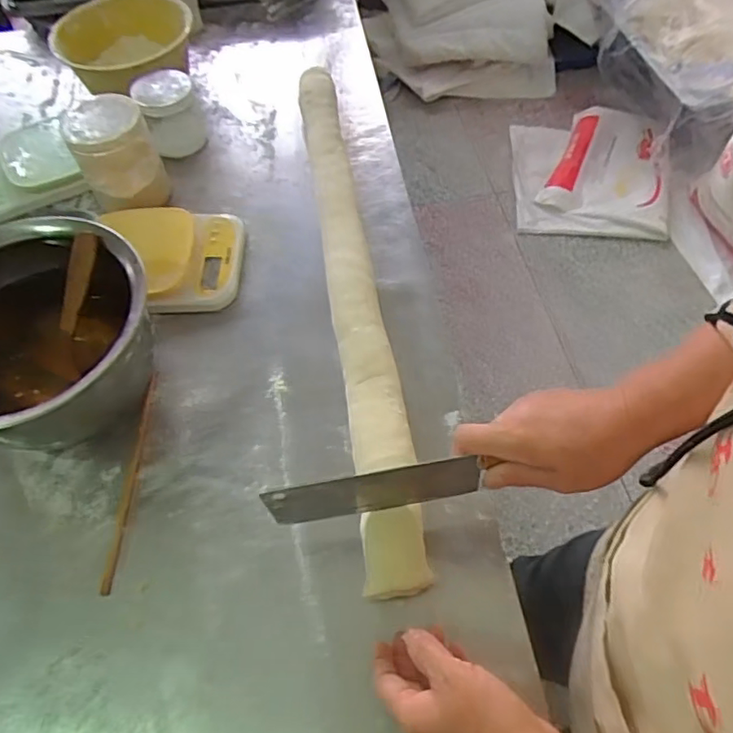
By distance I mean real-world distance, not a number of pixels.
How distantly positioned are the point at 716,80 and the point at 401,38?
109.9 cm

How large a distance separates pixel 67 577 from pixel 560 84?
7.462 ft

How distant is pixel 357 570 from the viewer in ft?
1.774

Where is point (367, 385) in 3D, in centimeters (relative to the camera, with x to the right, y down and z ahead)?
(0.1, 1.9, 58.9)

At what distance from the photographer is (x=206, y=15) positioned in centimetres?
109.5

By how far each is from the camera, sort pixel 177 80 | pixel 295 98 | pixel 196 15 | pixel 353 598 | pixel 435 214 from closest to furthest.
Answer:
pixel 353 598
pixel 177 80
pixel 295 98
pixel 196 15
pixel 435 214

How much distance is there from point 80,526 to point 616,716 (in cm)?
48.7

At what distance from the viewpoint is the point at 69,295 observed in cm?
59.8

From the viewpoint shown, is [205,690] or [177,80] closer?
[205,690]

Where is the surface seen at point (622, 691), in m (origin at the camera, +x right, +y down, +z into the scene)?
(0.145, 0.184, 0.333)

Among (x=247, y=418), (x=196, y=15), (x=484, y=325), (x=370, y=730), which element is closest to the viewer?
(x=370, y=730)

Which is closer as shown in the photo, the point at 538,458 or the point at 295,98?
the point at 538,458

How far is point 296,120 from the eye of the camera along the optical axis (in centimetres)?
89.2

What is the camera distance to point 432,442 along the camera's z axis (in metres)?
0.603

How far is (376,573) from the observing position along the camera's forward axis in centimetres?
50.7

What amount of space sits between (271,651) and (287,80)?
2.707 feet

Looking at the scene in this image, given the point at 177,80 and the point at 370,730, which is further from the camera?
the point at 177,80

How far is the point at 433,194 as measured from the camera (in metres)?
1.887

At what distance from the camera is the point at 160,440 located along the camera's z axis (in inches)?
24.26

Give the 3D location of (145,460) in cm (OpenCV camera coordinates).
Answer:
(-22.8, 9.7, 60.5)

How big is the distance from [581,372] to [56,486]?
1279mm

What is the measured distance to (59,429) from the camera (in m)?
0.549
